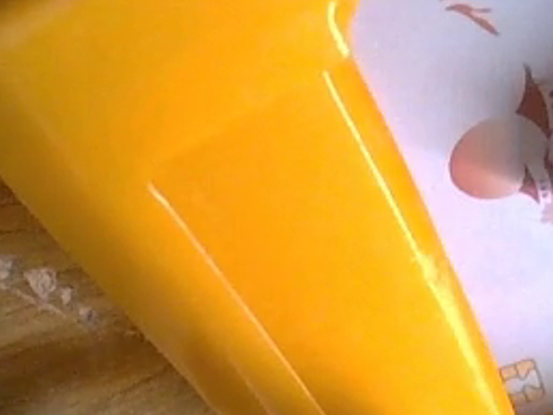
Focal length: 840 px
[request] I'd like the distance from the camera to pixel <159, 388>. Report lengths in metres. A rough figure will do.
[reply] 0.12
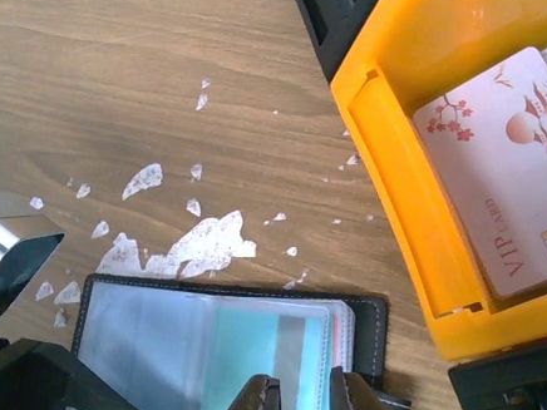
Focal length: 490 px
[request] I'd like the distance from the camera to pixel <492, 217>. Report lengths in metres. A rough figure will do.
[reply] 0.18
